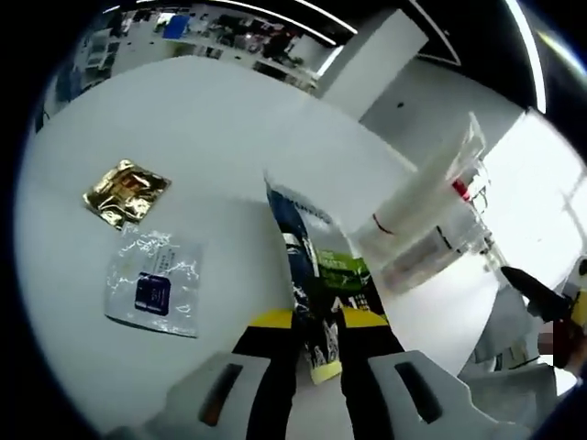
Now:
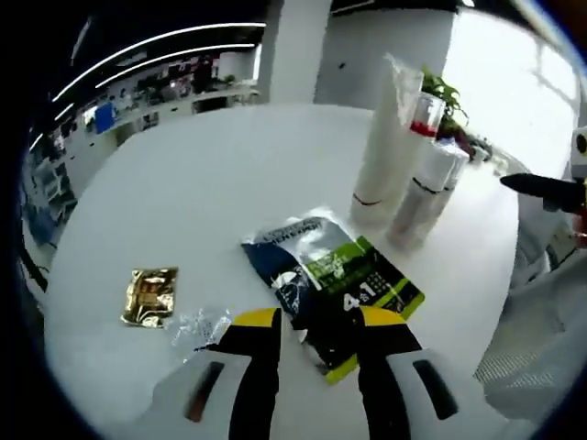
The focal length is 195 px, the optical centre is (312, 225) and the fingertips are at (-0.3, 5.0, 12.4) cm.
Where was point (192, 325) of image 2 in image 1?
[152, 246]
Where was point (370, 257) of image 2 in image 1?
[360, 278]
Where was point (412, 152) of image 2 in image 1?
[442, 205]
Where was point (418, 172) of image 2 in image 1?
[445, 223]
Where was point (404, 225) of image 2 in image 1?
[406, 267]
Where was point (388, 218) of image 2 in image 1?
[391, 254]
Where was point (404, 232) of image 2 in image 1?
[404, 272]
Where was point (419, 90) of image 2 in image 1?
[476, 157]
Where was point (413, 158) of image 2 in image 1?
[441, 210]
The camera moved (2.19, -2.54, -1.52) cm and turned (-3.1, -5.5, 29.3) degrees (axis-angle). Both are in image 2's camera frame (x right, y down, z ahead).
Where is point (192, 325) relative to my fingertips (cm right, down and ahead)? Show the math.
In image 1: (152, 246)
Lens distortion: too large to triangulate
Depth by eye ≈ 12.0 cm
Right of the camera ≈ -9.7 cm
Down from the camera ≈ 8.1 cm
From the fingertips = (right, down, depth) - fingertips = (-9.7, 8.1, 12.0) - (-0.3, 5.0, 12.4) = (-9.4, 3.1, -0.4) cm
Would the fingertips close on that exact spot? no
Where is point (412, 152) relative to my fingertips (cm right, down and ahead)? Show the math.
In image 1: (442, 205)
Lens distortion: too large to triangulate
Depth by eye ≈ 17.9 cm
Right of the camera ≈ 10.8 cm
Down from the camera ≈ -7.9 cm
From the fingertips = (right, down, depth) - fingertips = (10.8, -7.9, 17.9) - (-0.3, 5.0, 12.4) = (11.1, -12.9, 5.5) cm
Would the fingertips close on that exact spot? no
